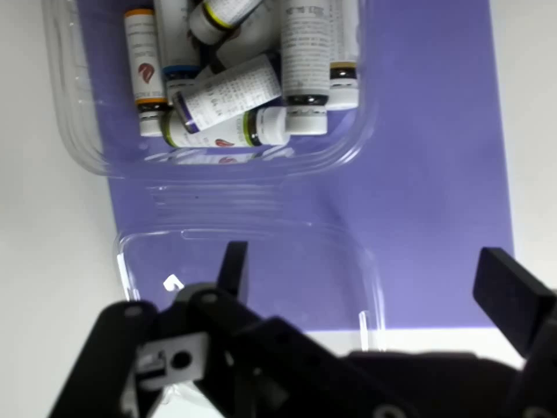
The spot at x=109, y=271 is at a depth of 334 mm.
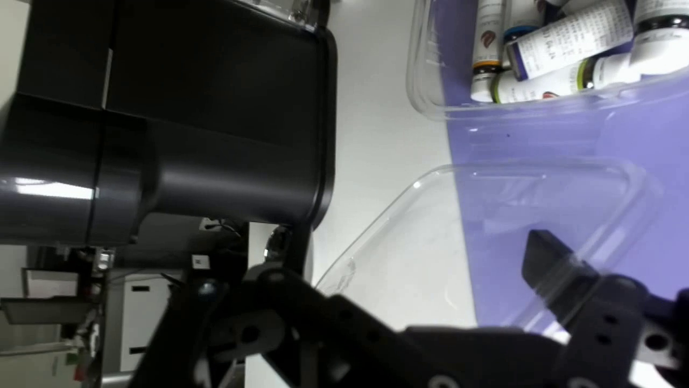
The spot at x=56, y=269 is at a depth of 2536 mm.
